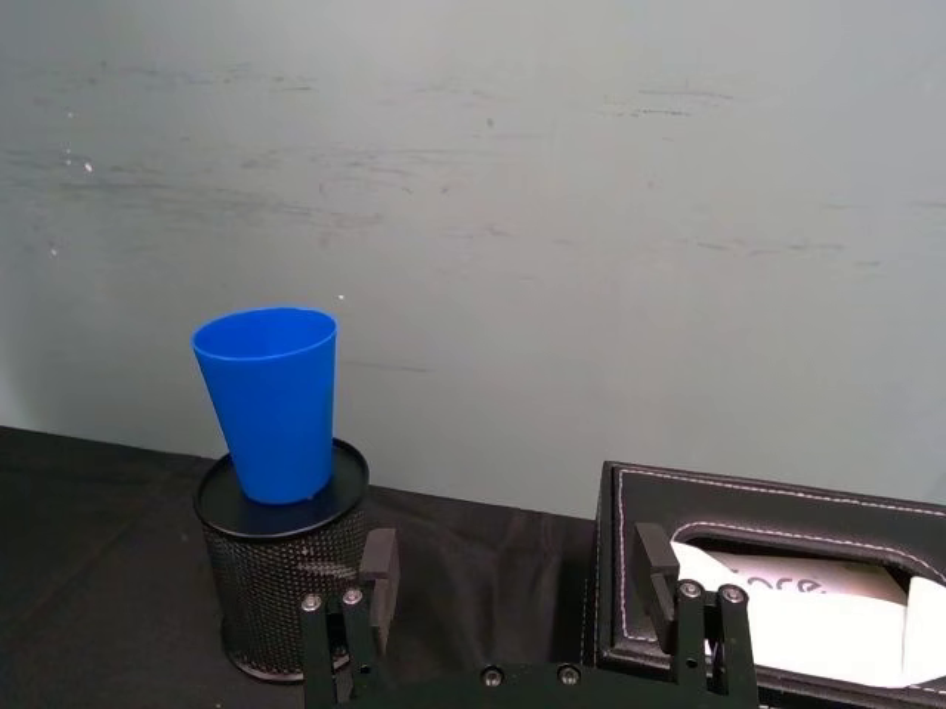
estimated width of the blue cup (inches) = 2
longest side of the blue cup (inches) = 4
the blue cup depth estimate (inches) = 9
